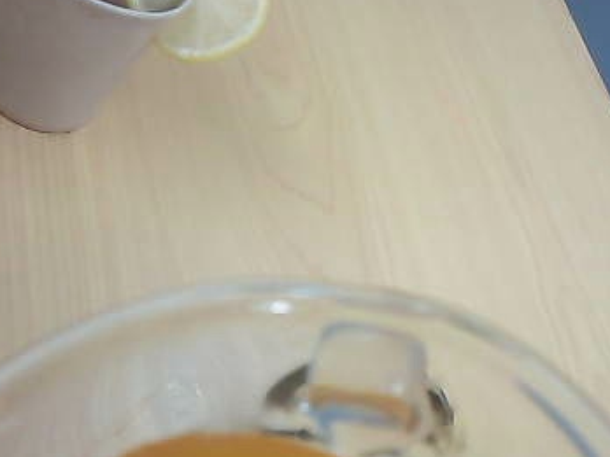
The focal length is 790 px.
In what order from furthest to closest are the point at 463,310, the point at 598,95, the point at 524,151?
1. the point at 598,95
2. the point at 524,151
3. the point at 463,310

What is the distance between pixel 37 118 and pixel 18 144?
0.015 meters

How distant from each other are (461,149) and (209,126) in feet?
0.661

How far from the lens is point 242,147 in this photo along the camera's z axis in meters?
0.450

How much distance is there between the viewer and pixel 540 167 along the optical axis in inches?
24.04

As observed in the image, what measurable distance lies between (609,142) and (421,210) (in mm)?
286

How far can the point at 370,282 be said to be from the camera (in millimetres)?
446

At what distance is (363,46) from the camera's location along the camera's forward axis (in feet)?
1.852

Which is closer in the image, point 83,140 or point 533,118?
point 83,140

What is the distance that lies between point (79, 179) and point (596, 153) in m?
0.460

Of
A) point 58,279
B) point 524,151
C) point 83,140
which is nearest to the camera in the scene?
point 58,279

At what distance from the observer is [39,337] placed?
333mm

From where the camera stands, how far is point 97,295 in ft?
1.169

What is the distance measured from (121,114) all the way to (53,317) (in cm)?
12.2

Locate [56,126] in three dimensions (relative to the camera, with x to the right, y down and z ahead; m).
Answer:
(-0.112, -0.046, 0.386)

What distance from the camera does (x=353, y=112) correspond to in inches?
20.44

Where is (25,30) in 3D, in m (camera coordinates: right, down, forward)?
(-0.110, -0.078, 0.337)

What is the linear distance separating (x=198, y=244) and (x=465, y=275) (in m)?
0.179

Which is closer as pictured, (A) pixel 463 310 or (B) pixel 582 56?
(A) pixel 463 310

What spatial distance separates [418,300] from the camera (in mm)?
448

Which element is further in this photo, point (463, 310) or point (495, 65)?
point (495, 65)

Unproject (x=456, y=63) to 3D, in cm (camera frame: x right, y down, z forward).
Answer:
(11.9, -13.0, 62.3)

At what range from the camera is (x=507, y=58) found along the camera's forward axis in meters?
0.672
